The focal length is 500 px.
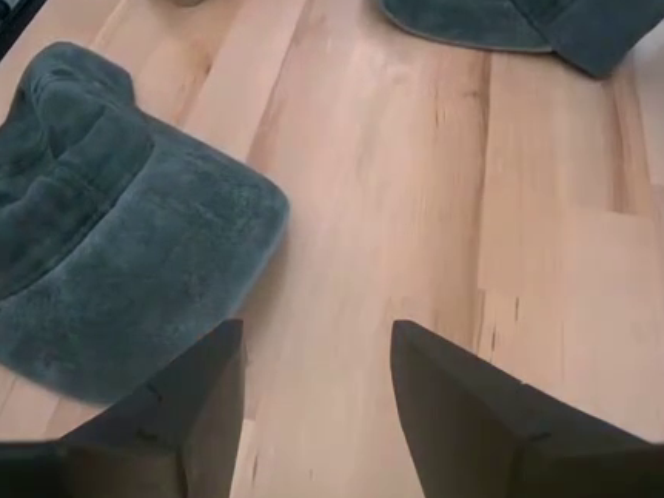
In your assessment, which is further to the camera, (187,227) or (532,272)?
(532,272)

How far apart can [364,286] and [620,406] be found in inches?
5.12

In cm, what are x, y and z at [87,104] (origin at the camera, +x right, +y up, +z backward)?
(-12.5, 7.4, -24.4)

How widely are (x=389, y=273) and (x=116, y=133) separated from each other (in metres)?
0.157

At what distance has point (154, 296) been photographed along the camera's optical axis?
0.711 ft

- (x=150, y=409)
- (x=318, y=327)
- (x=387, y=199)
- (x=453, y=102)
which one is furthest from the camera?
(x=453, y=102)

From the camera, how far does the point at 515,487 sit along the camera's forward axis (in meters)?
0.065

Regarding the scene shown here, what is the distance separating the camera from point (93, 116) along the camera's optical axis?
24.0 cm

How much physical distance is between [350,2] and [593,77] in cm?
17.7

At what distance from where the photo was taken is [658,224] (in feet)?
0.974

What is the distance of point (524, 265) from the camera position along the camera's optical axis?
0.914ft

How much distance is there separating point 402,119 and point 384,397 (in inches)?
6.89

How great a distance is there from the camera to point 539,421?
6.8 centimetres

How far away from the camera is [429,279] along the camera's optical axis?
27.0 centimetres

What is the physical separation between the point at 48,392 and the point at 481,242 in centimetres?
23.6

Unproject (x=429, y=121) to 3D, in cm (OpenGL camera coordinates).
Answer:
(6.0, 8.1, -32.5)

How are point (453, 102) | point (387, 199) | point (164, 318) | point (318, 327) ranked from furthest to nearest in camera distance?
point (453, 102) > point (387, 199) > point (318, 327) > point (164, 318)

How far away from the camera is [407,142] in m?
0.315

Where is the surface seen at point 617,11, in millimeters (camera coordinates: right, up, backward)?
(175, 146, -329)

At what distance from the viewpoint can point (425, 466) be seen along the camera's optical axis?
91mm

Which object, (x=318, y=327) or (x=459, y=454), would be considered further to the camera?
(x=318, y=327)

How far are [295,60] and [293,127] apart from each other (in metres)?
0.061

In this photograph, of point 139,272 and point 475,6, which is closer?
point 139,272
